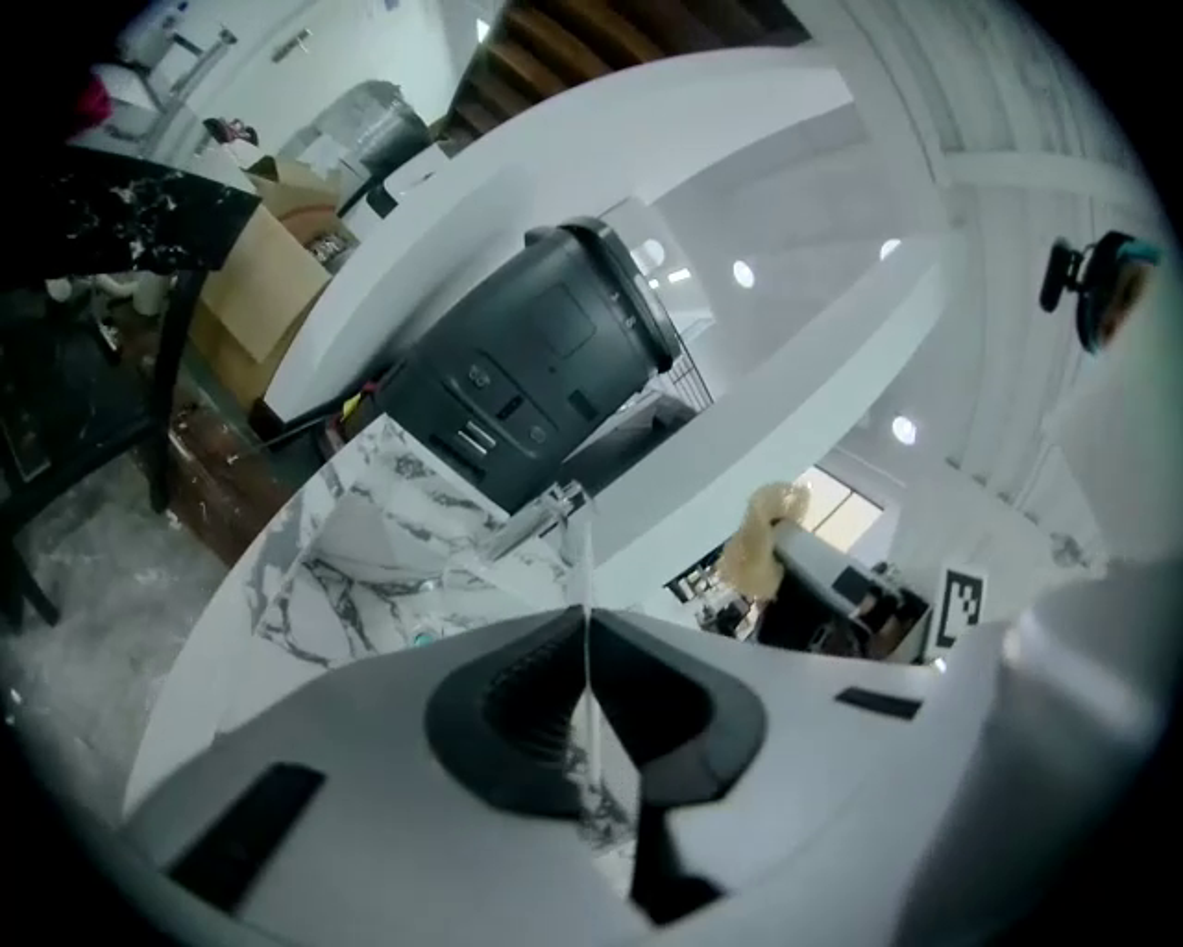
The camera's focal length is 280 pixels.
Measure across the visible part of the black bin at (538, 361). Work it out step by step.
Real span ≈ 51.9 cm
Edges: (464, 296), (594, 431)
Span in the image = sqrt((594 - 464)^2 + (431 - 296)^2) = 187 px
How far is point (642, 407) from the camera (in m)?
1.19
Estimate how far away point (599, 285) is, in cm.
62.3
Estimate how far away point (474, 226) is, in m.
0.54
